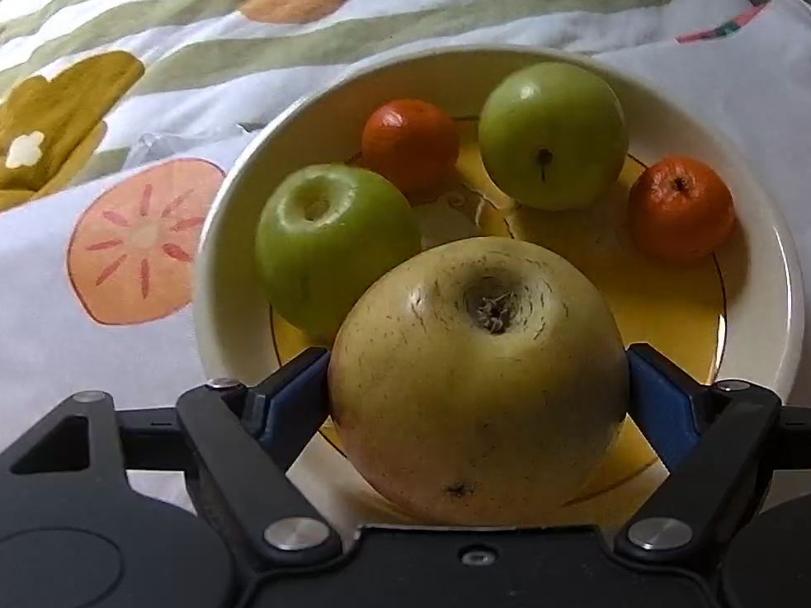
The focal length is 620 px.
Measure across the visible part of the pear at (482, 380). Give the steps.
Physical size ≈ 6.2 cm
Opposite edges: (328, 380), (628, 380)
Apparent size = 628 − 328 = 300 px
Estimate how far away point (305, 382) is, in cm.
12.0
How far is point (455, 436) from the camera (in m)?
0.109
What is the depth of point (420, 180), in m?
0.227
